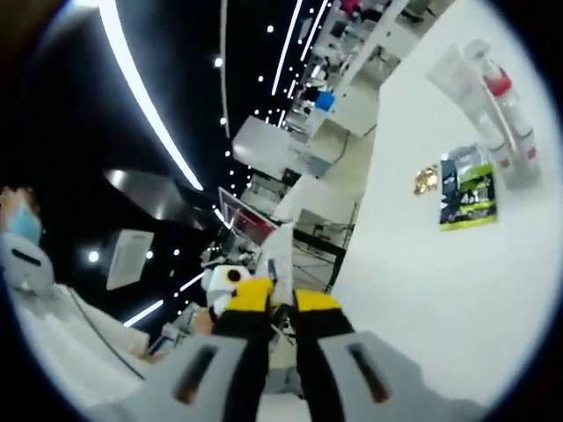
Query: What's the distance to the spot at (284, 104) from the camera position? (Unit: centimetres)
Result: The range from the camera to the spot at (284, 104) is 468.0 cm.
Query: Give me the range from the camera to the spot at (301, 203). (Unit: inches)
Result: Along the camera's viewing axis, the spot at (301, 203) is 77.5 in out.
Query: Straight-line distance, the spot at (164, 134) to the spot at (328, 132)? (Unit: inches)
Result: The spot at (328, 132) lies at a distance from the spot at (164, 134) of about 115.4 in.
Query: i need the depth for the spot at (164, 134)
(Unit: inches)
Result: The z-distance from the camera to the spot at (164, 134) is 71.3 in.
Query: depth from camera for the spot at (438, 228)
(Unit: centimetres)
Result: Along the camera's viewing axis, the spot at (438, 228) is 22.3 cm out.
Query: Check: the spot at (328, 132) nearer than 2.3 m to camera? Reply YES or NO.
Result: NO
